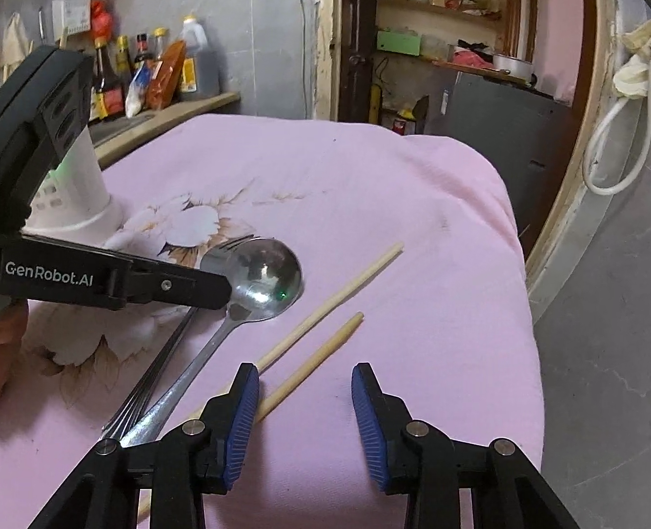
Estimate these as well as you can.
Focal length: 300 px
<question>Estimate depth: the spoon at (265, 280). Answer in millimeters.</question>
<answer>Approximately 151 millimeters</answer>
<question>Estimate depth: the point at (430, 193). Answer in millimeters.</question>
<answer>Approximately 252 millimeters</answer>
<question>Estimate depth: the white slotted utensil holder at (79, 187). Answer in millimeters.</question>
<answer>Approximately 171 millimeters</answer>
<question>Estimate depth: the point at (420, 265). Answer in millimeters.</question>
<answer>Approximately 182 millimeters</answer>
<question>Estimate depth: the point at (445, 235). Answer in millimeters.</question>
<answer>Approximately 205 millimeters</answer>
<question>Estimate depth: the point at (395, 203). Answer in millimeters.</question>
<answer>Approximately 238 millimeters</answer>
